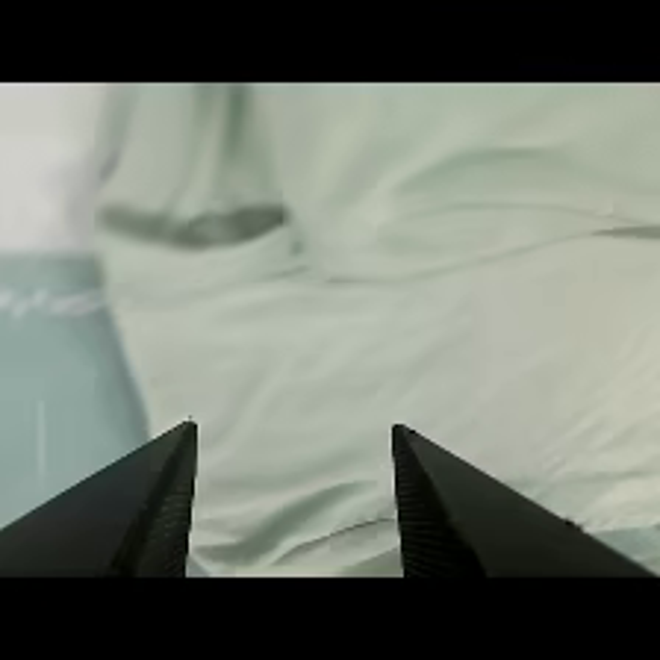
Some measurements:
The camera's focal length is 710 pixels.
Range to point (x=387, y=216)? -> ~10.0 inches
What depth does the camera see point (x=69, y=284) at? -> ~8.9 inches
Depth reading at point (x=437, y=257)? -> ~10.9 inches
